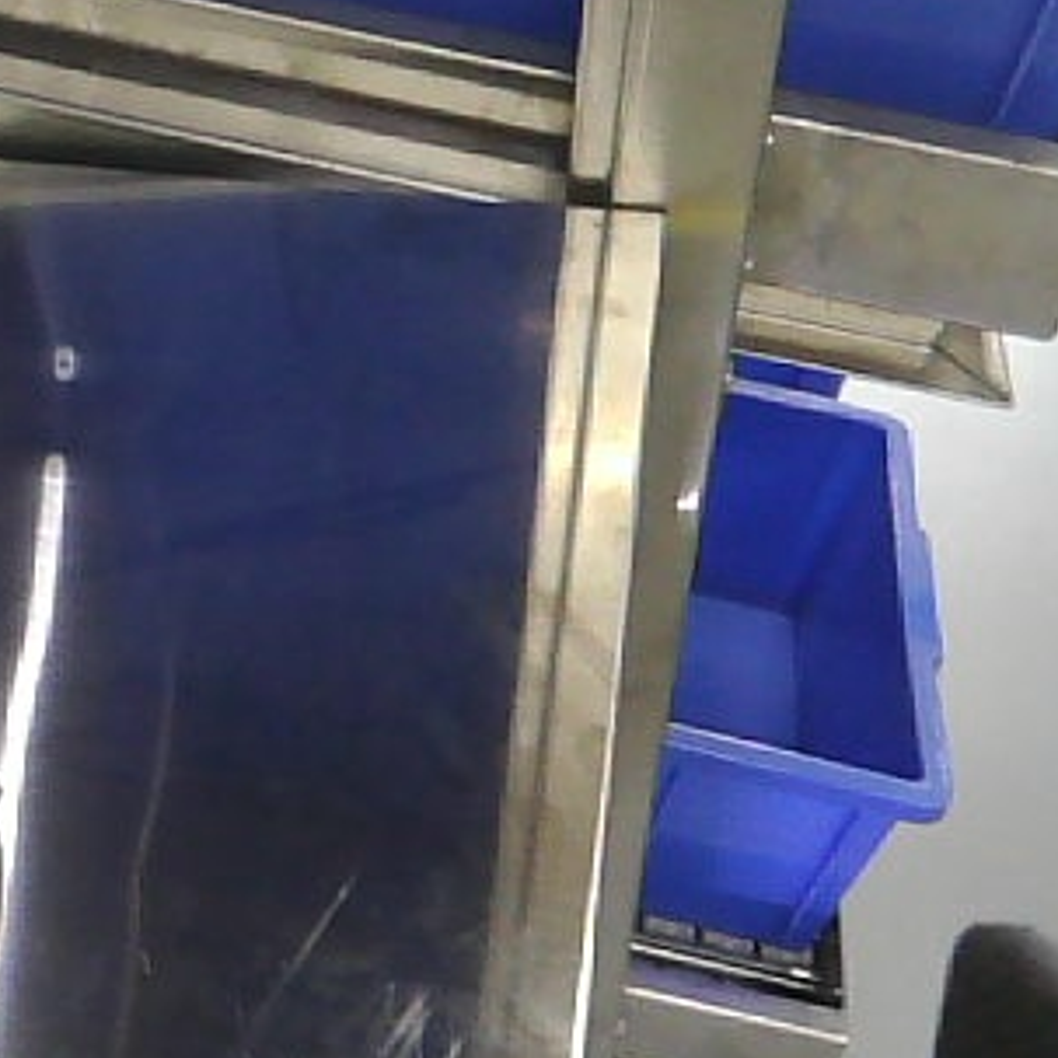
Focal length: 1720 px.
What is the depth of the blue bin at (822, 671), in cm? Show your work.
Real span ≈ 36.8 cm
Endpoints: (779, 940), (864, 412)
Apparent span = √((864 − 779)² + (940 − 412)²) = 535 px
Distance from the camera = focal length × real span / apparent span = 1720 × 36.8 / 535 = 118.3 cm
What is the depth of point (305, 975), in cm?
37.3
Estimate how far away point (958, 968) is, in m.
0.121
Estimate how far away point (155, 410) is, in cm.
52.6
